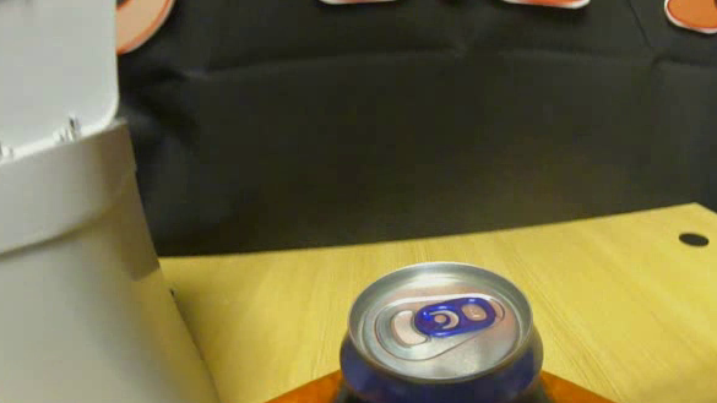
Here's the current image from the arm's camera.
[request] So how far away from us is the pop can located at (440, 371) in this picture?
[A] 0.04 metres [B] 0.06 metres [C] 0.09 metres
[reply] [C] 0.09 metres
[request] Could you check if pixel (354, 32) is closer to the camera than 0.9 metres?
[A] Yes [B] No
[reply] [A] Yes
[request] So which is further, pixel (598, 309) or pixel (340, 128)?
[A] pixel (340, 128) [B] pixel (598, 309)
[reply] [A] pixel (340, 128)
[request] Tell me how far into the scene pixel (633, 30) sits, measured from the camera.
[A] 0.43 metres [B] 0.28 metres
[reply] [A] 0.43 metres
